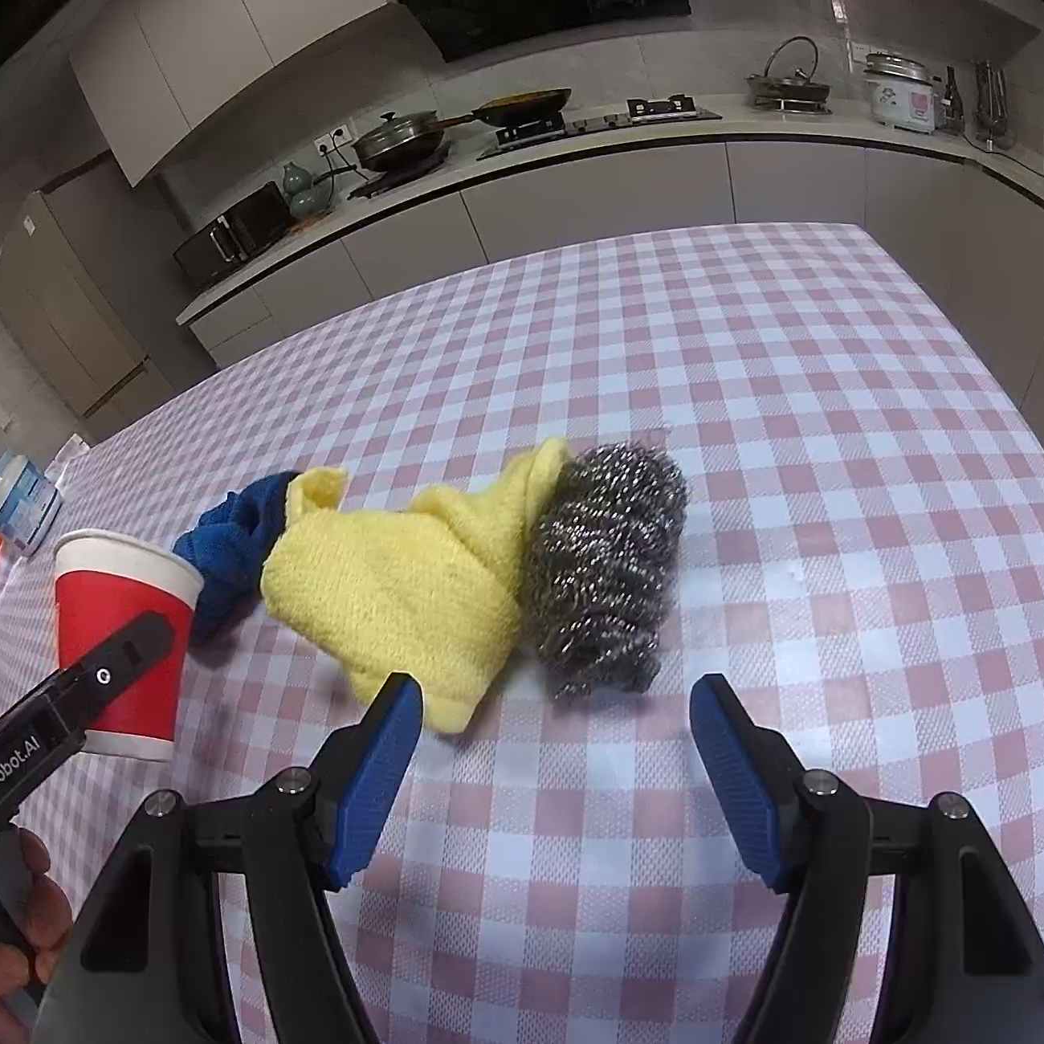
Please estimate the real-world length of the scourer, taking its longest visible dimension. approximately 7.9 centimetres
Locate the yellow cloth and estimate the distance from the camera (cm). (397, 587), 13.6 centimetres
